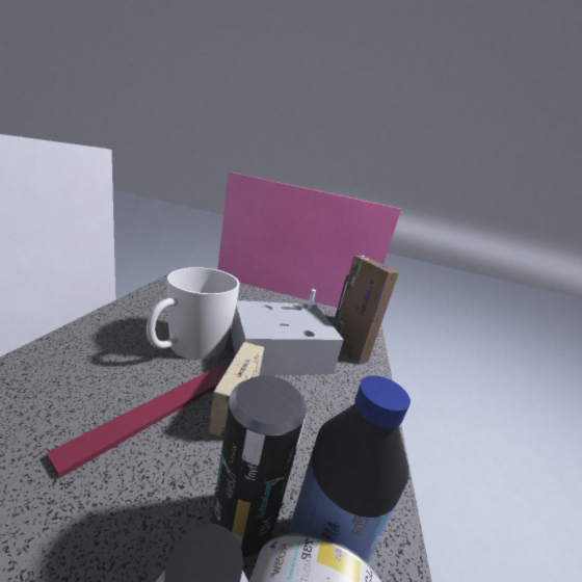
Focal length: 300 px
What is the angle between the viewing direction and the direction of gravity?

68 degrees

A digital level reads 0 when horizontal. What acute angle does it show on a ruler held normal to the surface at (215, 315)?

3 degrees

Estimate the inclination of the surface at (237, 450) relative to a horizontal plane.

90 degrees

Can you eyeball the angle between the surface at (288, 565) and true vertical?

56 degrees

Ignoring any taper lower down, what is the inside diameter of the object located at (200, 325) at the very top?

0.094 metres

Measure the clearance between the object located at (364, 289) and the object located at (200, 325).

0.187 metres

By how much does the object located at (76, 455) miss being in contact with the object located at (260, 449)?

0.111 metres

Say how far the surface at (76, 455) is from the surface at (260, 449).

0.199 metres

